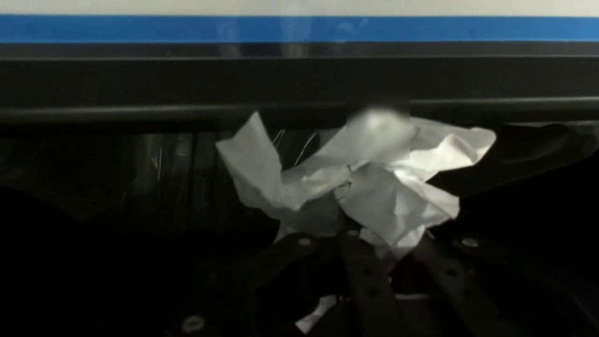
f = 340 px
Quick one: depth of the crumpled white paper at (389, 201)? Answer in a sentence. The camera sees the crumpled white paper at (389, 201) at a depth of 13.1 cm.
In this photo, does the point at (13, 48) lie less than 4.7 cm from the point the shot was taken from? No
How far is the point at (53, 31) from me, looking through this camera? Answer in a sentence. The distance between the camera and the point at (53, 31) comes out to 11.3 cm.
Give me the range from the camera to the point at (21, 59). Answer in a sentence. Looking through the camera, the point at (21, 59) is about 10.9 cm away.
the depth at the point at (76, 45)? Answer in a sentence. The distance between the camera and the point at (76, 45) comes out to 11.2 cm.
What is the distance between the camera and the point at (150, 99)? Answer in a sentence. The camera is separated from the point at (150, 99) by 11.0 cm.
